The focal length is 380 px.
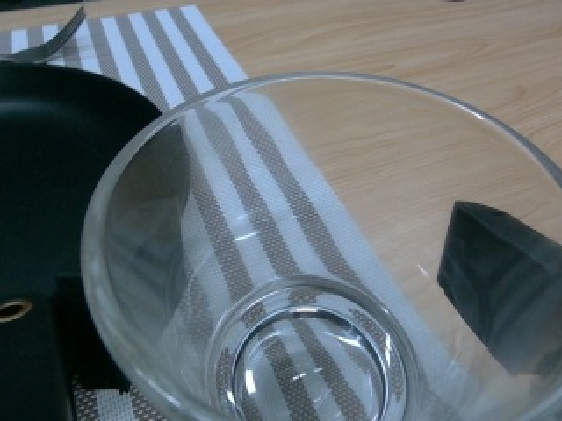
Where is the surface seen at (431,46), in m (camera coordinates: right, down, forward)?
(0.121, -0.133, 0.308)

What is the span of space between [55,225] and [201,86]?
136mm

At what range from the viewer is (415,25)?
331mm

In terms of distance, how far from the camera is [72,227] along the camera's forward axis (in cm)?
17.2

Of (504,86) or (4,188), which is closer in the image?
(4,188)

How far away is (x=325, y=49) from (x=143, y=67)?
139mm

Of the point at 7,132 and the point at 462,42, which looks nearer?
the point at 7,132

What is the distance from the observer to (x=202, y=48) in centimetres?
29.4

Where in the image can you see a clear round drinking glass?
(345, 264)

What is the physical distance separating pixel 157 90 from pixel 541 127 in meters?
0.255

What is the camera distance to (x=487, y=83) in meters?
0.278

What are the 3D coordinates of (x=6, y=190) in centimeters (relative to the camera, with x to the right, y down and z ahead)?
(-13.5, -1.0, 18.4)

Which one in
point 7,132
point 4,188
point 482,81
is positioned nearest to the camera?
point 4,188

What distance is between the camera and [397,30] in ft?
1.061

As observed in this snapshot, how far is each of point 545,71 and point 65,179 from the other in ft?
1.117

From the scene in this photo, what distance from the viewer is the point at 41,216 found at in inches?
6.90

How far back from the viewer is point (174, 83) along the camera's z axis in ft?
0.860

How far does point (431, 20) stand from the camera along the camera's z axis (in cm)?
33.9
